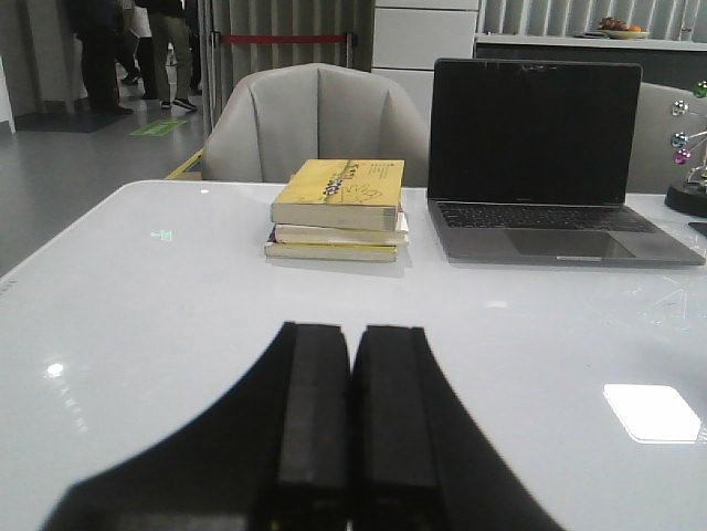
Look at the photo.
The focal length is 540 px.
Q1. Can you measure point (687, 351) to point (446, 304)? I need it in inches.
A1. Approx. 8.3 inches.

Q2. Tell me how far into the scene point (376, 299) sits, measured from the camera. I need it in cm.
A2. Approx. 54.7 centimeters.

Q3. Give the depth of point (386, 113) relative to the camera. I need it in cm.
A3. Approx. 114.0 centimeters.

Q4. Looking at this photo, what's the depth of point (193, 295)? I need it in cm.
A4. Approx. 54.2 centimeters.

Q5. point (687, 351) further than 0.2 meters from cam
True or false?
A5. True.

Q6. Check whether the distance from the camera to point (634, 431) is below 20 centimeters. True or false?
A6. False.

